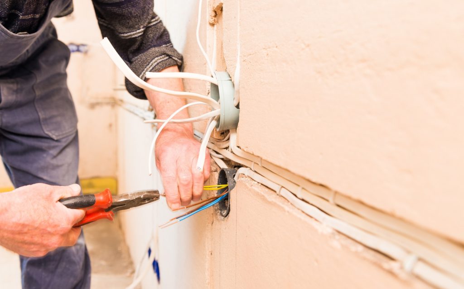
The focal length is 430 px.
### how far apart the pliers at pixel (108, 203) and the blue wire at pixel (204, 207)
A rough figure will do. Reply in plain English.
Straight-line distance, the pliers at pixel (108, 203) to the blue wire at pixel (204, 207): 15 cm.

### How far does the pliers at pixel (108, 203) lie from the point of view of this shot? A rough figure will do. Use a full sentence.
Relative to the camera, the pliers at pixel (108, 203) sits at a depth of 65 cm.

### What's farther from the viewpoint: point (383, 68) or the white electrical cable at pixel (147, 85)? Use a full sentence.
Given point (383, 68) and the white electrical cable at pixel (147, 85), the farther one from the lens is the white electrical cable at pixel (147, 85).

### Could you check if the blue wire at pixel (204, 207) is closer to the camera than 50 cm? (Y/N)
N

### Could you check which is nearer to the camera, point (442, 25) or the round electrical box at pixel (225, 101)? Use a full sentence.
Of point (442, 25) and the round electrical box at pixel (225, 101), the shallower in depth is point (442, 25).

